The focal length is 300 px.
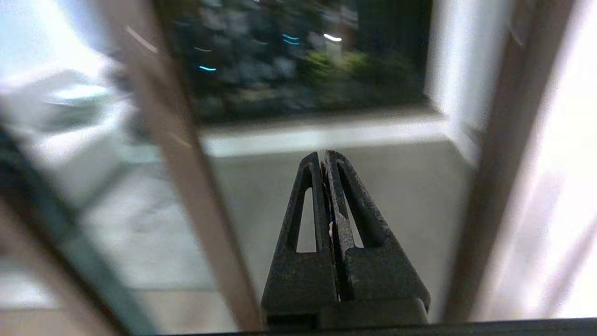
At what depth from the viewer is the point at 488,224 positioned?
1.670ft

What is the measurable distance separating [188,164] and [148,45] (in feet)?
0.703

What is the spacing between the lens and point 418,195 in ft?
5.648

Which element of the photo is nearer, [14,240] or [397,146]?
[14,240]

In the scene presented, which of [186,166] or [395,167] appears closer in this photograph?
[186,166]

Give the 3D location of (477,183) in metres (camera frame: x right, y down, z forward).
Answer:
(0.325, 0.025, 0.536)

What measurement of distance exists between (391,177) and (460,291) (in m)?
1.275

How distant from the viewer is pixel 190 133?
567 mm

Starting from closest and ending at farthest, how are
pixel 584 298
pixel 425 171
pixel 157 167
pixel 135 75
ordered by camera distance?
pixel 584 298, pixel 135 75, pixel 157 167, pixel 425 171

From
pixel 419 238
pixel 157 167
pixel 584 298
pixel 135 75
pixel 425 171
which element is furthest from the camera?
pixel 425 171

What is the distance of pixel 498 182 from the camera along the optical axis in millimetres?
471

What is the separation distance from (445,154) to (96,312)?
1971 mm

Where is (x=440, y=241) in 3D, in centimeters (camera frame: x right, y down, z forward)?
(68.6, 34.9, 143.3)

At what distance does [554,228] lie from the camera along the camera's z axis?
1.327 ft

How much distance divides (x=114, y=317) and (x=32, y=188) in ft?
1.525

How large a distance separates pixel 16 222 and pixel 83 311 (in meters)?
0.311

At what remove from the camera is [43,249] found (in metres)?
0.685

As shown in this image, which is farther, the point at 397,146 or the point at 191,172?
the point at 397,146

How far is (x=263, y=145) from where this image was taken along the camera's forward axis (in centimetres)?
219.6

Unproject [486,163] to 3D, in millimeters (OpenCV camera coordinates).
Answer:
(323, -10, 507)

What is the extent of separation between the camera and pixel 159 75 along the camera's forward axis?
50.2cm

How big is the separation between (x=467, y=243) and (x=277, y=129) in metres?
1.753

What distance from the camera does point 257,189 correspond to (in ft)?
6.306
